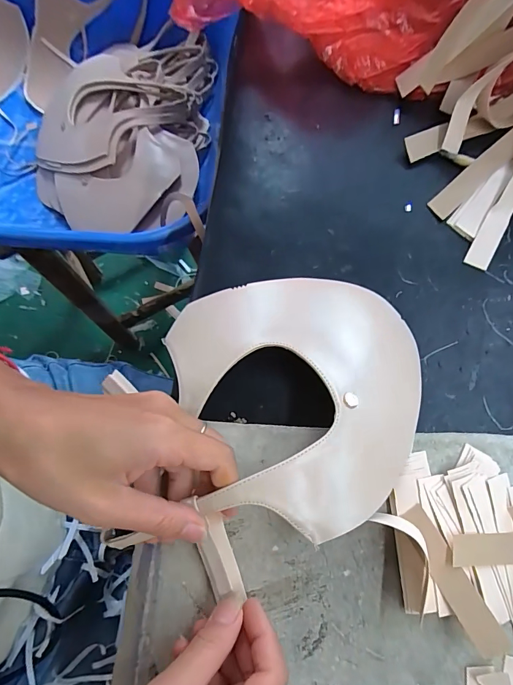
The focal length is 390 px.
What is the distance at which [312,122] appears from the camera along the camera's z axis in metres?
0.35

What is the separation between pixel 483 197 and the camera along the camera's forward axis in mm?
308

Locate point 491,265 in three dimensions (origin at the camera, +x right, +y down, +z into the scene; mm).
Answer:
(185, -54, 297)

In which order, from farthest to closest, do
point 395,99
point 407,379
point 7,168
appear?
1. point 7,168
2. point 395,99
3. point 407,379

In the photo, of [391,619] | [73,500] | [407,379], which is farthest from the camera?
[407,379]

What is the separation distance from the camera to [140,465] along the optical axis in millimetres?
185

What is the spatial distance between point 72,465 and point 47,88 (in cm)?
72.3

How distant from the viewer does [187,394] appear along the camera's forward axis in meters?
0.25

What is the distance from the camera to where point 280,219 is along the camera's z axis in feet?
1.05

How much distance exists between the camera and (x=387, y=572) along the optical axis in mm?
213

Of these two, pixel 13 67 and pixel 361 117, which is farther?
pixel 13 67

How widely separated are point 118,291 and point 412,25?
2.989 ft

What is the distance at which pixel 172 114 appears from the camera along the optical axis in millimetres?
617

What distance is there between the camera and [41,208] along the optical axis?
64.9cm

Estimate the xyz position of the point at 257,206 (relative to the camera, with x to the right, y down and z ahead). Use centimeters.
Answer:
(0.5, -9.8, 32.7)

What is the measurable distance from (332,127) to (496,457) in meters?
0.29

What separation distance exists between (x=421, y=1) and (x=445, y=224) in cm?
17.2

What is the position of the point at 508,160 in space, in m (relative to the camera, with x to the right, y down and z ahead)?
(0.203, -0.136, 0.316)

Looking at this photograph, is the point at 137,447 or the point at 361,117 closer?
the point at 137,447

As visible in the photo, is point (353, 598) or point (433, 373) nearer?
point (353, 598)

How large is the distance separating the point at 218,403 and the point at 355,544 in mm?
131

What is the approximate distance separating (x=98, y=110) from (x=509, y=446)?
2.214ft

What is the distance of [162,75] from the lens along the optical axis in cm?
66.2
